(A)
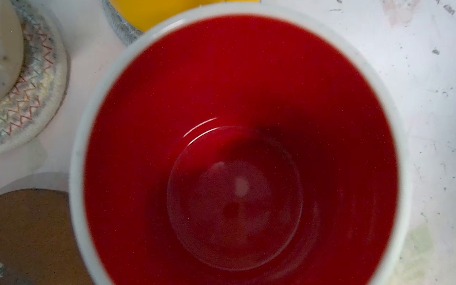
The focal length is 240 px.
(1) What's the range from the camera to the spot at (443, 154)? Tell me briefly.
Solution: Roughly 16.0 cm from the viewpoint.
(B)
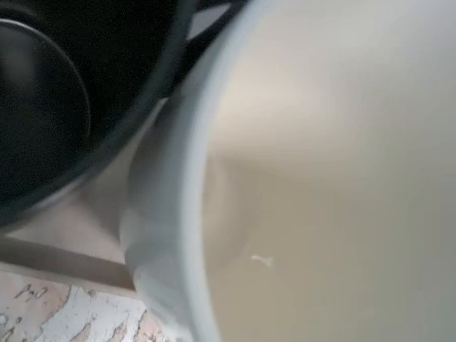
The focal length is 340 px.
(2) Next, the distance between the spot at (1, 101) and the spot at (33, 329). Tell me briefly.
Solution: Best guess: 8.5 cm.
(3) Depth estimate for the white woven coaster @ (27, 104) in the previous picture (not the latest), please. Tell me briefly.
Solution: 16.7 cm, roughly.
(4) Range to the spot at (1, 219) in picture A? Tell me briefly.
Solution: 14.4 cm, roughly.
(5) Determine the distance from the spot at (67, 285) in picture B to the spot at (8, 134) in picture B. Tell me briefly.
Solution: Approximately 6.1 cm.
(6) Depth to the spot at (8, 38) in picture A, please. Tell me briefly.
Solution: I'd estimate 15.7 cm.
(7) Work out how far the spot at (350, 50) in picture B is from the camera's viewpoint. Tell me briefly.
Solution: The spot at (350, 50) in picture B sits about 7.8 cm away.
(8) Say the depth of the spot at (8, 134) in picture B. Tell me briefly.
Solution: It's about 11.3 cm away.
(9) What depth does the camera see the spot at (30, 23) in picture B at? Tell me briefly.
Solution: It's 11.6 cm away.
